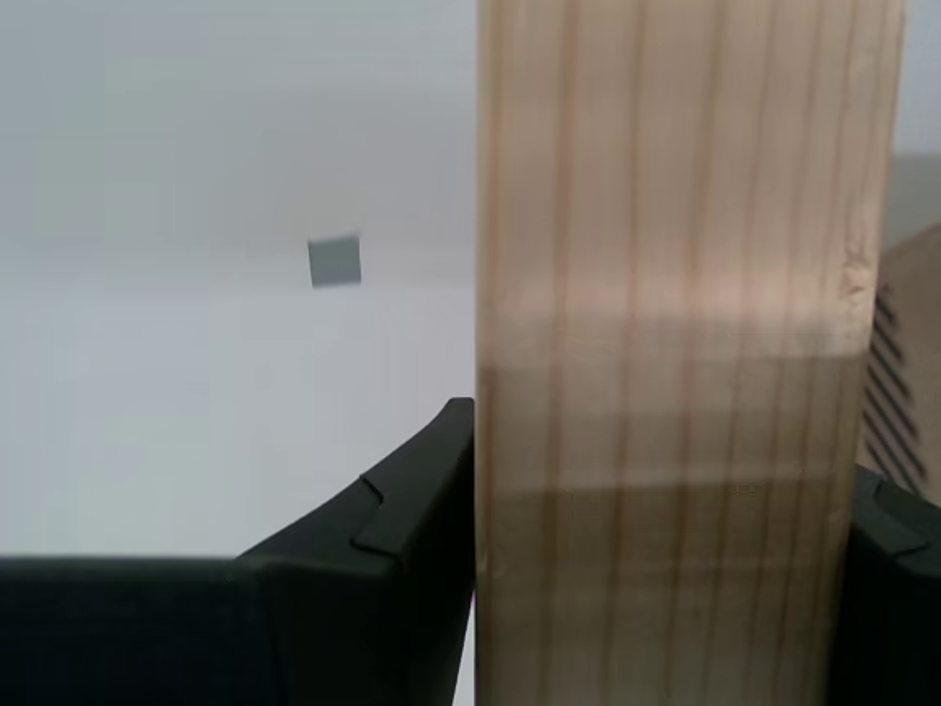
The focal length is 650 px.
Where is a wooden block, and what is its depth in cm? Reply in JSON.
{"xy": [688, 85], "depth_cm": 6.2}
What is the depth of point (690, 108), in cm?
6.3
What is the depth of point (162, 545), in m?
0.274
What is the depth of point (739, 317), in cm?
6.6
